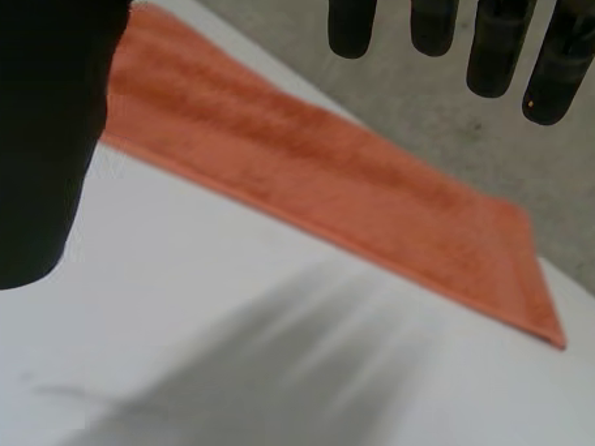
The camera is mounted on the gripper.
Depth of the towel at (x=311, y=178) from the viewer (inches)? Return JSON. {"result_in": 16.5}
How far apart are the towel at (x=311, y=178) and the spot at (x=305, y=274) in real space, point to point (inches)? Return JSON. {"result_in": 4.7}
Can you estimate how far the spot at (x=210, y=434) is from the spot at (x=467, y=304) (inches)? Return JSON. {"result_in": 9.6}
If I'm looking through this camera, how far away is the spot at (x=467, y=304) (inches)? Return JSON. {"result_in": 15.1}
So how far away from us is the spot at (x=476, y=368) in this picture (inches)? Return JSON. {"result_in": 12.8}
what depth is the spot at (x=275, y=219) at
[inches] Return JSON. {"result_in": 14.1}
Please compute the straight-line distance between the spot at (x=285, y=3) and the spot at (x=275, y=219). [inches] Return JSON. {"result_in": 17.2}
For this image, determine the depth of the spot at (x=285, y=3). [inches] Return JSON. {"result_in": 27.0}
